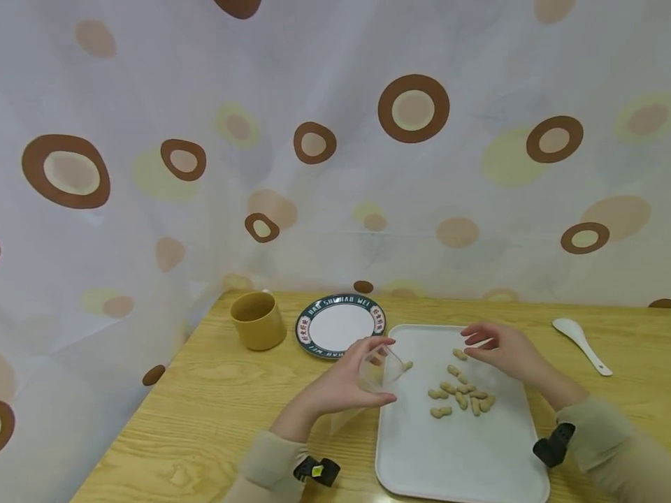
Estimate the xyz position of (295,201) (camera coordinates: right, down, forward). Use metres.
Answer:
(-0.070, -0.100, 0.631)

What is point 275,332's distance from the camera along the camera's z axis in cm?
65.3

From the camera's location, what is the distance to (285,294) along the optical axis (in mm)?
792

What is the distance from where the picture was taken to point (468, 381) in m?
0.547

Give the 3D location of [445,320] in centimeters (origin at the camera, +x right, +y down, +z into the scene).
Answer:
(22.0, 15.4, 67.7)

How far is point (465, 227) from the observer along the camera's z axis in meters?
0.597

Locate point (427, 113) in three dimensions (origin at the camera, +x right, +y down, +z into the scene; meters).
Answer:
(0.132, -0.219, 0.485)

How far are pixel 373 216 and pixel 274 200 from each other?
0.183 m

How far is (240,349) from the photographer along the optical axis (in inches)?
26.60

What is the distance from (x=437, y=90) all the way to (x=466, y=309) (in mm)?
467

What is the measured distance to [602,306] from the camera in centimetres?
63.8

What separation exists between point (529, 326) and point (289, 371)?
1.487 feet

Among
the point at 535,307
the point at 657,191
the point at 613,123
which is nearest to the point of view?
the point at 613,123

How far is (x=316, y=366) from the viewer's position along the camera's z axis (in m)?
0.619

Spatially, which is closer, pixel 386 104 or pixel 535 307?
pixel 386 104

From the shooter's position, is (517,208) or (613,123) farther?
(517,208)

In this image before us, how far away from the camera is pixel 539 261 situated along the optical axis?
1.991 ft

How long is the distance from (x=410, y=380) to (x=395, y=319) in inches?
6.09

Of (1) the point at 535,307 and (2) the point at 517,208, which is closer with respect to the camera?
(2) the point at 517,208

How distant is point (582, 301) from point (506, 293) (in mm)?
144

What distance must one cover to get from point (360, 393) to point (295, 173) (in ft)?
1.285

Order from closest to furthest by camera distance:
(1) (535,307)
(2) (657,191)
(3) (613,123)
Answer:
(3) (613,123), (2) (657,191), (1) (535,307)

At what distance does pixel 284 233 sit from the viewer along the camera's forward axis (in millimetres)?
692
